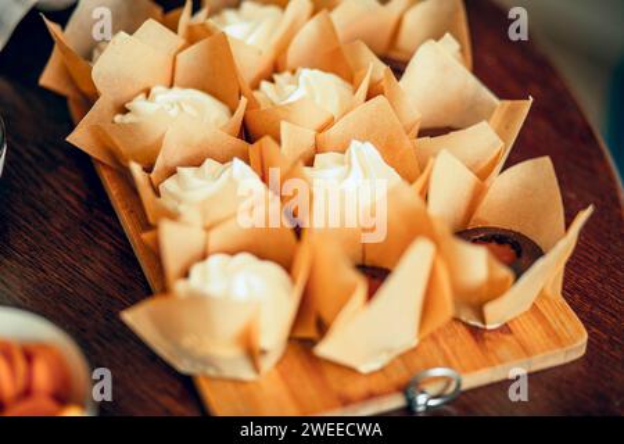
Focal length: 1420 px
Question: How far does the camera sit from the brown parchment paper wrapper at pixel (x=218, y=318) (centimetres)?
Answer: The brown parchment paper wrapper at pixel (x=218, y=318) appears at a camera distance of 67.0 cm.

Question: What's the distance from my viewpoint to the white cream swirl at pixel (x=176, y=106) (centimetres)?
Answer: Along the camera's viewing axis, the white cream swirl at pixel (x=176, y=106) is 81.1 cm out.

Question: How far is the tulip paper muffin liner at pixel (x=388, y=304) from where the picture was taken (centimetres)?
Answer: The depth of the tulip paper muffin liner at pixel (x=388, y=304) is 68.3 cm.

Question: depth from camera for the wooden serving board at pixel (x=390, y=382)
[centimetres]
Answer: The wooden serving board at pixel (x=390, y=382) is at a depth of 71.5 cm.

Question: Please estimate how far the white cream swirl at pixel (x=176, y=106) lies from the brown parchment paper wrapper at pixel (x=218, y=318). [centimetres]
Answer: In the real scene, the white cream swirl at pixel (x=176, y=106) and the brown parchment paper wrapper at pixel (x=218, y=318) are separated by 18.3 cm, point to point.

Question: What distance separates the metal handle from the camera (centimetres)?
Answer: The metal handle appears at a camera distance of 71.4 cm.

